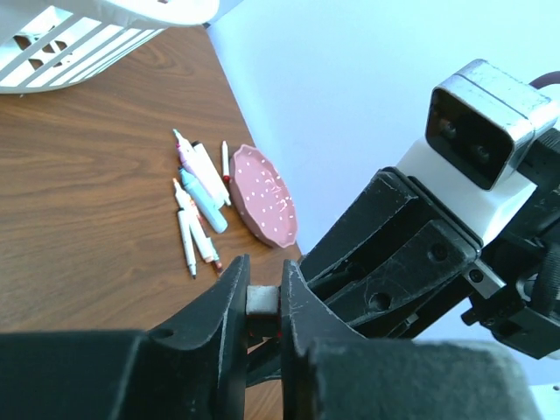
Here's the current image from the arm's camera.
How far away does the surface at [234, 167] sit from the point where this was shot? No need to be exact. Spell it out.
Five hundred forty-three millimetres.
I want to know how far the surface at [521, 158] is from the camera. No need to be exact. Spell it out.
One hundred thirty-nine millimetres.
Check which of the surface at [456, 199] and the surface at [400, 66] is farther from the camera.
The surface at [400, 66].
